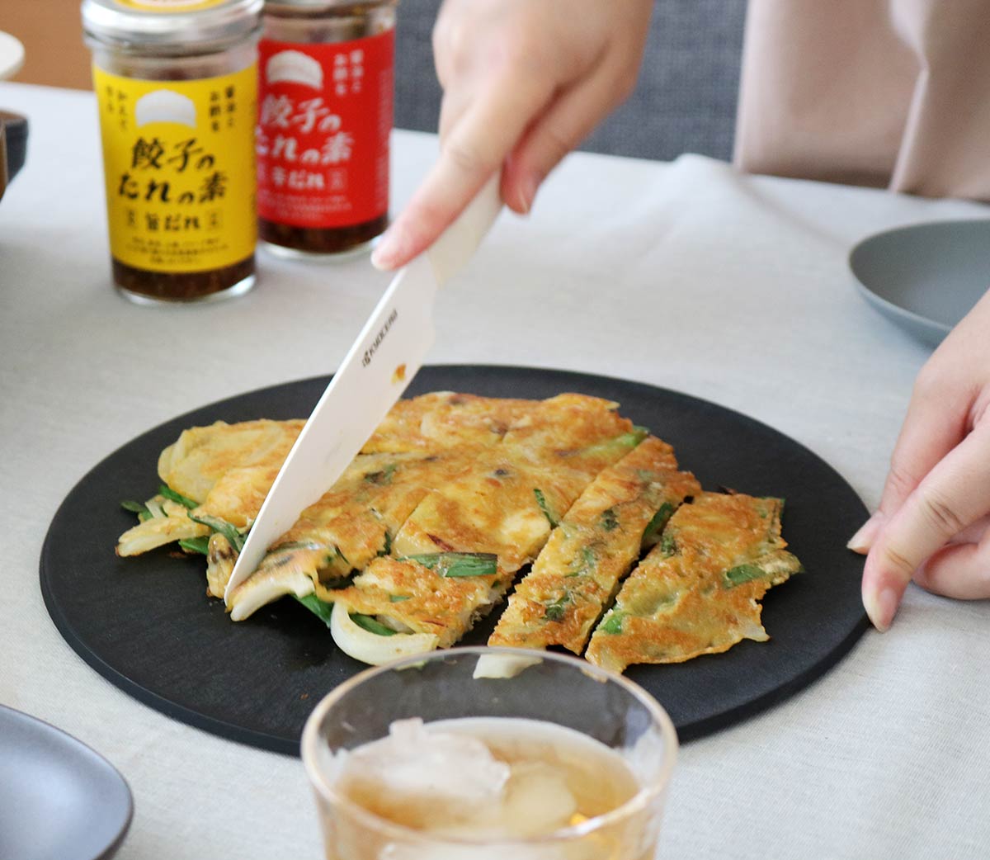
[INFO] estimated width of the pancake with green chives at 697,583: 2 in.
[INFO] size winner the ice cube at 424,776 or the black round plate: The black round plate.
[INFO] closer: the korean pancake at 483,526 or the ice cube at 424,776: The ice cube.
